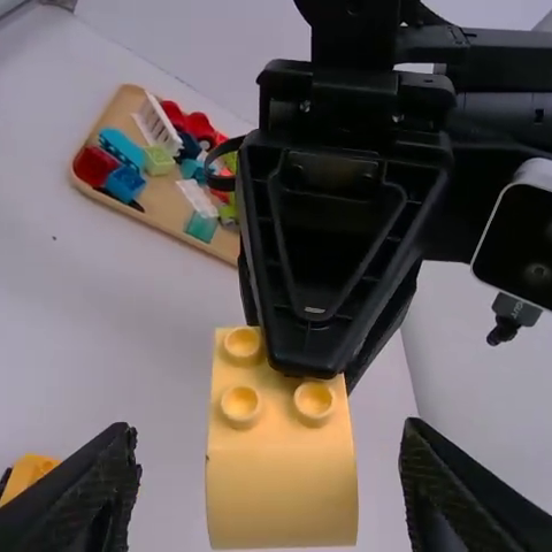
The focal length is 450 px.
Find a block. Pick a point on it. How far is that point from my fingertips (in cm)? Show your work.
Where the fingertips would meet: pixel (269, 446), depth ≈ 9.5 cm
Block: pixel (281, 462), depth ≈ 9.2 cm
Ahead = object depth − fingertip depth = 9.2 − 9.5 = -0.3 cm
Right of the fingertips ≈ 0.2 cm
Down from the fingertips ≈ 0.2 cm
Distance = √(ahead² + right² + down²) = √((-0.3)² + 0.2² + 0.2²) = 0.4 cm
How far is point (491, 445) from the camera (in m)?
0.51
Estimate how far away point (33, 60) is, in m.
0.58
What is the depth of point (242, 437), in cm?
9.5
